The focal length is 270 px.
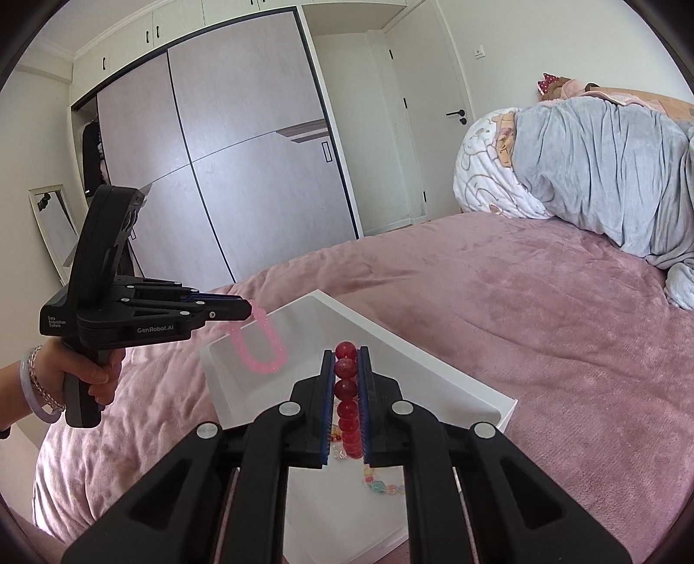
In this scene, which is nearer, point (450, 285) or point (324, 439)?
point (324, 439)

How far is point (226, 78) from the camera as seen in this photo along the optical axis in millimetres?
1172

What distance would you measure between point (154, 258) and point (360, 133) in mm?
1977

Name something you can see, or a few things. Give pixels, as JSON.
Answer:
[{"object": "pink bracelet", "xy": [260, 343]}]

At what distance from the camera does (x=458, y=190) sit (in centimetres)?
83.2

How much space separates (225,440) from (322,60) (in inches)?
104.34

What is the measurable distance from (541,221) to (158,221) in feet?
6.694

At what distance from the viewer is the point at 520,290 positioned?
41.4 cm

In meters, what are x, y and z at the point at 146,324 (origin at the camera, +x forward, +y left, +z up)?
(0.132, 0.126, -0.023)

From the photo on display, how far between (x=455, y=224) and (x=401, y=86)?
2127mm

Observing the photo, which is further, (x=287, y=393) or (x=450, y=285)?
(x=450, y=285)

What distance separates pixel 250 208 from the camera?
1.580 meters

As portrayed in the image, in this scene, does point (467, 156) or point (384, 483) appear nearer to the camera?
point (384, 483)

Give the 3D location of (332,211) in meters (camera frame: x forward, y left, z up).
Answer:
(1.751, 0.094, 0.523)

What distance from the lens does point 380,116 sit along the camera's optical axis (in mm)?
2085

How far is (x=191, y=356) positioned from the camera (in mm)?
432

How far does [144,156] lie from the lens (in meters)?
1.214

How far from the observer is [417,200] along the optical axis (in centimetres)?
252.8
